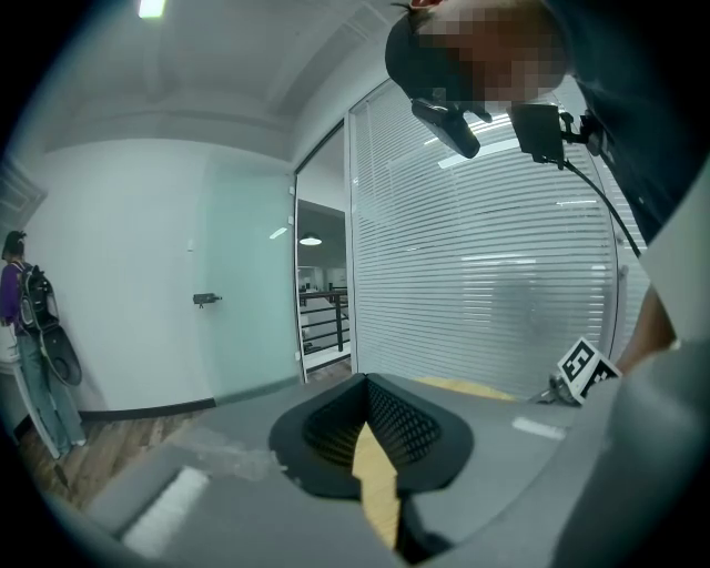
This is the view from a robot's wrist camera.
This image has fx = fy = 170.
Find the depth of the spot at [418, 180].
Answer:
About 0.614m
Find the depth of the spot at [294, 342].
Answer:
About 1.656m
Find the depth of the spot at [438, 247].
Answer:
About 0.584m
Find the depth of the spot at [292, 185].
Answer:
About 1.590m
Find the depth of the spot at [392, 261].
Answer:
About 0.738m
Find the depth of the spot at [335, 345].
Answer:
About 2.411m
